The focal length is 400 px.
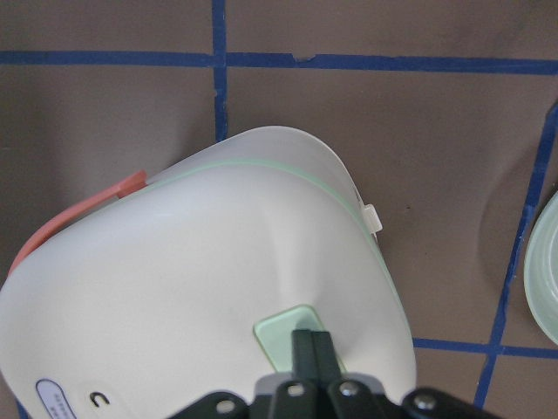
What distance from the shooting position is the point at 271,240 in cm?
14.9

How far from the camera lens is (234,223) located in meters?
0.15

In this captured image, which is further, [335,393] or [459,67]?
[459,67]

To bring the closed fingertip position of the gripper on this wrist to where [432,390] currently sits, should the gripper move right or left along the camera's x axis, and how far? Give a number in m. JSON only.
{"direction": "right", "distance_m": 0.029}

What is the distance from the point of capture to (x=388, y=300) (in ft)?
0.55

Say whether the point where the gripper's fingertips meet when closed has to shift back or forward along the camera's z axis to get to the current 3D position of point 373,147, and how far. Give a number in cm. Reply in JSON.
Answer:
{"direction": "forward", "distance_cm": 15.0}

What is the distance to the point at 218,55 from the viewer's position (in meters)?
0.30

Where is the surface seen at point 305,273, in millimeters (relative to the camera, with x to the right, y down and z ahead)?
(8, 25, 151)

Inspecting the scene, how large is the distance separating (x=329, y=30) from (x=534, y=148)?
17.4cm

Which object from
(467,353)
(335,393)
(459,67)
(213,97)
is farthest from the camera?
(467,353)

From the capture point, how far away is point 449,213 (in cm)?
32.1

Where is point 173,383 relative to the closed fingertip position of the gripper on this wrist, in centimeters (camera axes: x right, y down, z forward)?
(-5.6, 1.3, 0.7)

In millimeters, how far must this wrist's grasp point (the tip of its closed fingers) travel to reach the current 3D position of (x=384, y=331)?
31

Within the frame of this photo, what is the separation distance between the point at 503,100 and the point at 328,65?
12.8cm

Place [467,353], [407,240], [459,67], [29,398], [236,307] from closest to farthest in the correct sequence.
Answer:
[236,307] < [29,398] < [459,67] < [407,240] < [467,353]

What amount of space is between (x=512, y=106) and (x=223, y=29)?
215 millimetres

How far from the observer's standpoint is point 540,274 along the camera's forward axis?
1.019ft

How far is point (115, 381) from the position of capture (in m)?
0.17

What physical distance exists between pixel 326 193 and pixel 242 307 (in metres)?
0.06

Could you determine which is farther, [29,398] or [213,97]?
[213,97]

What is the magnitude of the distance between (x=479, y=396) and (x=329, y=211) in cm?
32.9

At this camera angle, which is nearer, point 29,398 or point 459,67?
point 29,398

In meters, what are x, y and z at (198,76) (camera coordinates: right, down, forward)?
(-0.065, -0.099, 0.305)

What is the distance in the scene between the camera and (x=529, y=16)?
0.880 ft

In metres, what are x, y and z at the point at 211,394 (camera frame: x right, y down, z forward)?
(-0.020, 0.051, 0.108)

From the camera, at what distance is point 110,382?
0.557 ft

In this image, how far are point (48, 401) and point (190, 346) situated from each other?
7.7 centimetres
